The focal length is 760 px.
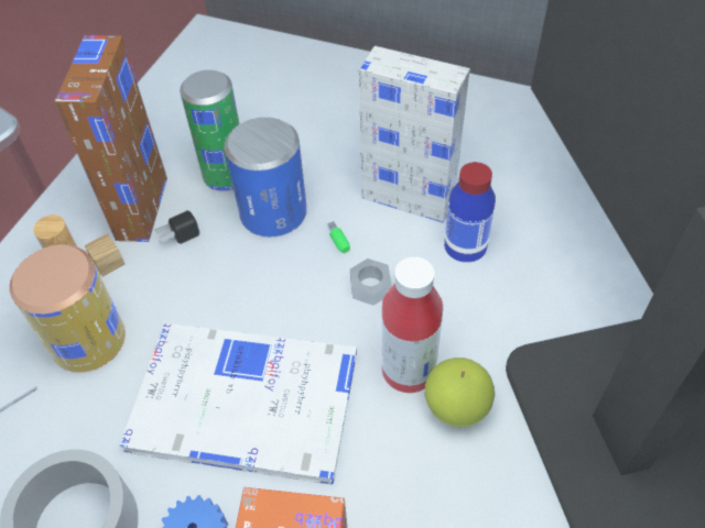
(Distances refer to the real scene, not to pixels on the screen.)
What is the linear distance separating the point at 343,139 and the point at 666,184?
0.445 meters

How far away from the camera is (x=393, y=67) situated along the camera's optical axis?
2.279ft

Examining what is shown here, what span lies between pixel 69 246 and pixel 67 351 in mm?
95

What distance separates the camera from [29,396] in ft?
2.291

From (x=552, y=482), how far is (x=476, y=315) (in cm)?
17.5

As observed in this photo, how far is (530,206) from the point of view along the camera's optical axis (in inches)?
32.40

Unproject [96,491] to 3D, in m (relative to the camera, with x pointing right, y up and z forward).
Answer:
(-0.219, -0.195, 0.641)

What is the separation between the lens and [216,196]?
0.845m

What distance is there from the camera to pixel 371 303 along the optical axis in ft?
2.451

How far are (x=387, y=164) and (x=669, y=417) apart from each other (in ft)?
1.194

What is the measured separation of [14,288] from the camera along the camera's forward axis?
0.638 m

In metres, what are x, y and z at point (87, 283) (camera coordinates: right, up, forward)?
(-0.227, -0.017, 0.642)

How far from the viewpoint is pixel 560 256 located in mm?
780

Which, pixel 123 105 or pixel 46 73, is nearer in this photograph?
pixel 123 105

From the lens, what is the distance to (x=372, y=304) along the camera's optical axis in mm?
748

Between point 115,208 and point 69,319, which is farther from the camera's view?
point 115,208

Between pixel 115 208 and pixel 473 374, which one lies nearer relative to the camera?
pixel 473 374
